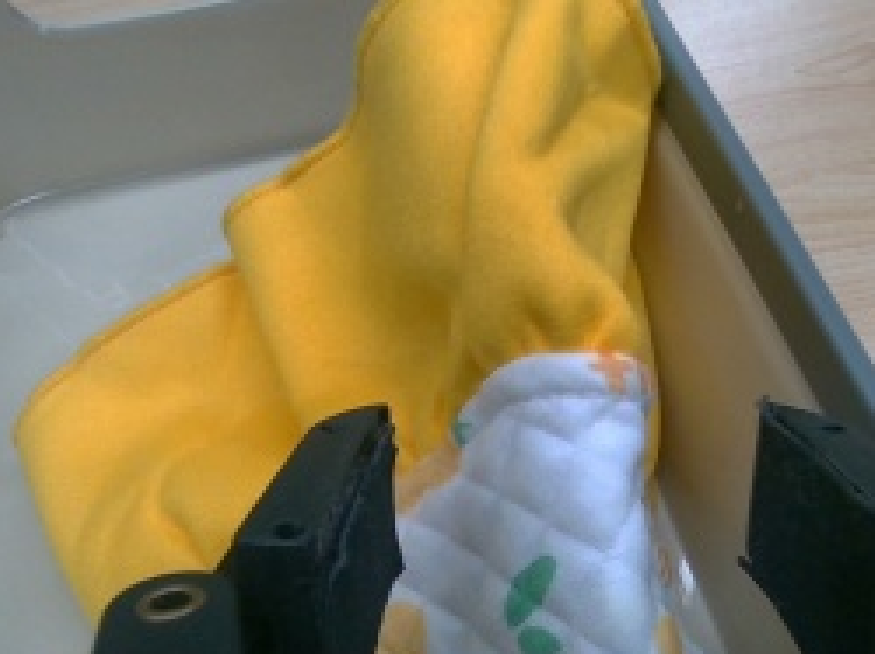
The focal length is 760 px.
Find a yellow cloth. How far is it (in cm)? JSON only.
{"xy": [432, 246], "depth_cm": 12.7}
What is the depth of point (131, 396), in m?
0.175
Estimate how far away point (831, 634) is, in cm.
8.1
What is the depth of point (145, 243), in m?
0.231
